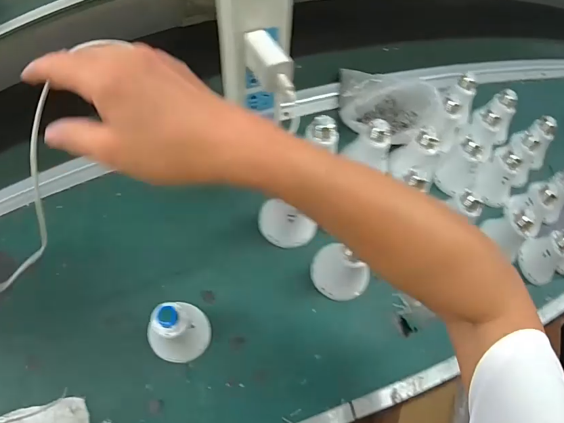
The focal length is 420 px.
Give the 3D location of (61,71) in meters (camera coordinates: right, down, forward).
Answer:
(-0.114, -0.082, 0.196)

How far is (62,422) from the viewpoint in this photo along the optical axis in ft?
1.15

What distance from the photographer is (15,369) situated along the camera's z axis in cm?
38.4

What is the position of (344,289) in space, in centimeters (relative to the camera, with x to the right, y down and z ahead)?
(7.1, 8.5, 45.7)

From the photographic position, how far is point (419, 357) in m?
0.45

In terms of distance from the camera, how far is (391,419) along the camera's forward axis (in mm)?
906

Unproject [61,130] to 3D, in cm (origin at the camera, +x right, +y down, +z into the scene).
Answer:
(-12.1, -5.1, 21.0)

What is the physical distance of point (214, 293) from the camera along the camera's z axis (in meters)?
0.45

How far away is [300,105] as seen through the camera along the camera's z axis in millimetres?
583

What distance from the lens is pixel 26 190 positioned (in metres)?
0.49

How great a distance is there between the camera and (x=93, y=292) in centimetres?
43.9

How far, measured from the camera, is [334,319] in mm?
449
